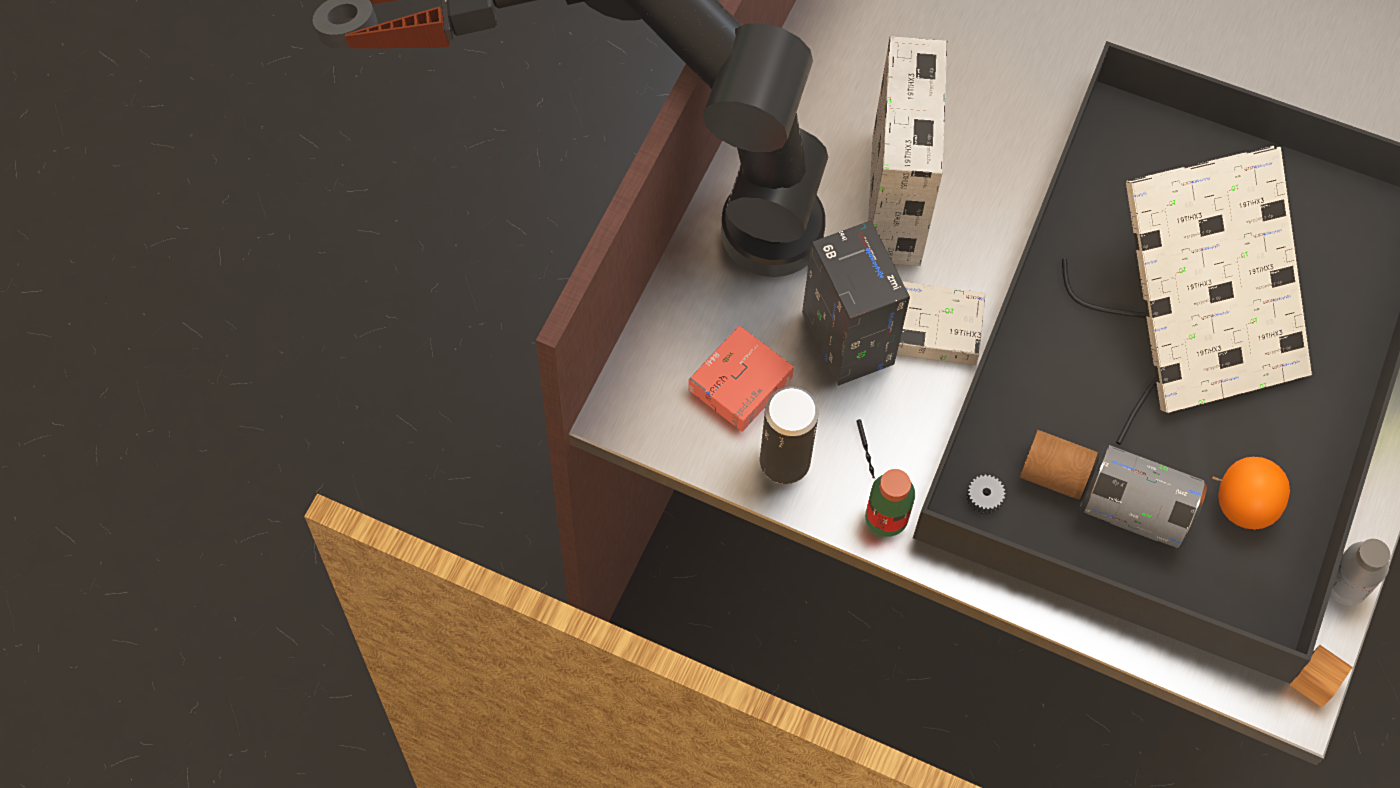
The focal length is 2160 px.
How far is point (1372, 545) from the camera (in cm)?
211.2
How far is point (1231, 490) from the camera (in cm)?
216.9
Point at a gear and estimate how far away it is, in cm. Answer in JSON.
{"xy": [988, 488], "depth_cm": 221.3}
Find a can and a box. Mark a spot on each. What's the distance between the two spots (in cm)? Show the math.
Can: at (1143, 497), depth ~ 215.0 cm
Box: at (942, 324), depth ~ 227.7 cm
Offset in the image plane ~ 25.6 cm
Depth offset = 227.7 - 215.0 = 12.7 cm
Distance = sqrt(offset in the image plane**2 + depth offset**2) = sqrt(25.6**2 + 12.7**2) = 28.6 cm
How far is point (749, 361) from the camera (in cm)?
225.5
